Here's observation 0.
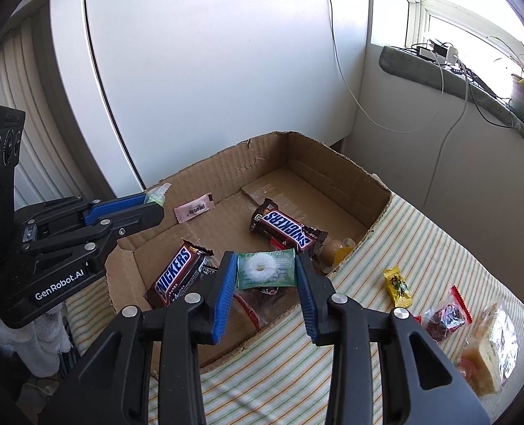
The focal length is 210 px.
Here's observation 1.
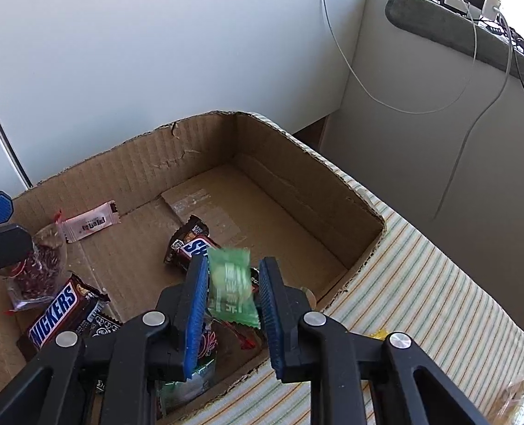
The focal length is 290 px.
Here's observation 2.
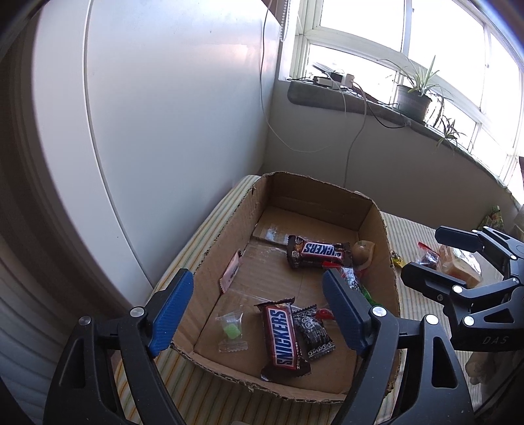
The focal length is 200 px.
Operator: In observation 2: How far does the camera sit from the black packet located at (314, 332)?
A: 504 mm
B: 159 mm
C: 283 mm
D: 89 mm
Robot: B
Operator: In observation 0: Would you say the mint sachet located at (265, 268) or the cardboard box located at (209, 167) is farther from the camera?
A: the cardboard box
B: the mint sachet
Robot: A
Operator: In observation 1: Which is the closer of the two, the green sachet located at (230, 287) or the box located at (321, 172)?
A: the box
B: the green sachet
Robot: B
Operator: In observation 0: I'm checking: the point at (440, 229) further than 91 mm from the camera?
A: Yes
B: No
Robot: A
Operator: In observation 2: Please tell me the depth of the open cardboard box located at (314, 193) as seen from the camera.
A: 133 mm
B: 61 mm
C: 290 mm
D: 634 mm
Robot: C
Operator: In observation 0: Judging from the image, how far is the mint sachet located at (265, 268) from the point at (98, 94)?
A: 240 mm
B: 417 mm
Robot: A
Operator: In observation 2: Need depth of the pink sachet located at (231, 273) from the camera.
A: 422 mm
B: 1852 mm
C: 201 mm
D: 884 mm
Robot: C
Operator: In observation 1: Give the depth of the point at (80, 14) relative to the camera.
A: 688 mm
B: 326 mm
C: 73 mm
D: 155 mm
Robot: D
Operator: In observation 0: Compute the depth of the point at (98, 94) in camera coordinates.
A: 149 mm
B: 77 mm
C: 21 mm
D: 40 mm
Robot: A
